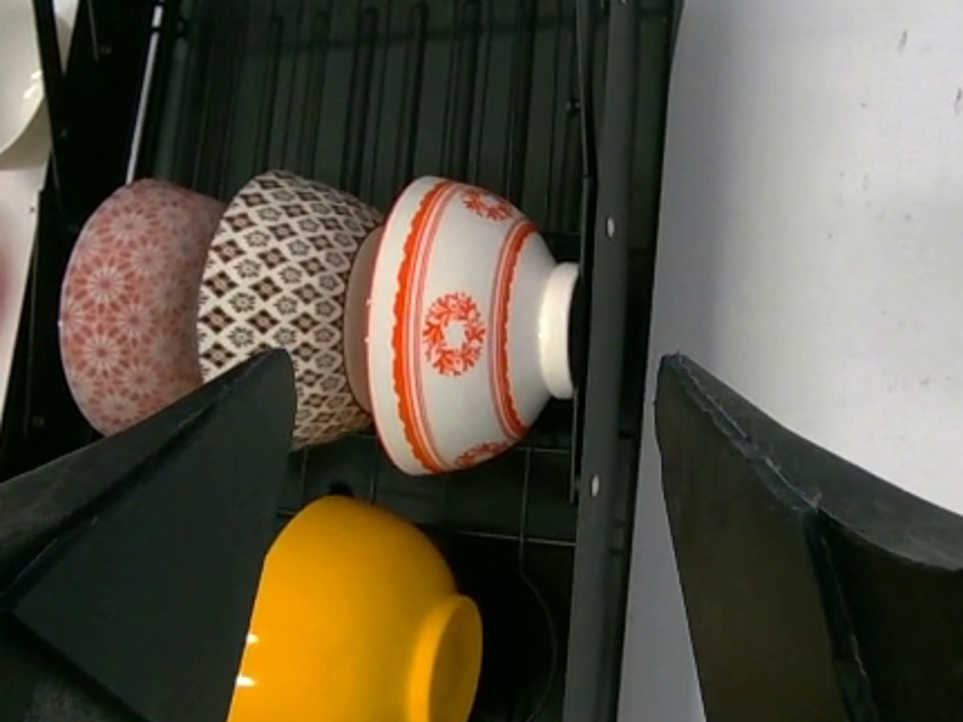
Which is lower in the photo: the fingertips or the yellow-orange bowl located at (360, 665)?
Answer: the yellow-orange bowl located at (360, 665)
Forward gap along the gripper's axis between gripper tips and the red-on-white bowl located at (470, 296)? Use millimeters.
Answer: 97 mm
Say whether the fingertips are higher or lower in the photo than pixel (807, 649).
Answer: higher
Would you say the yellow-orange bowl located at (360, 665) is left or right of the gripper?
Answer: left
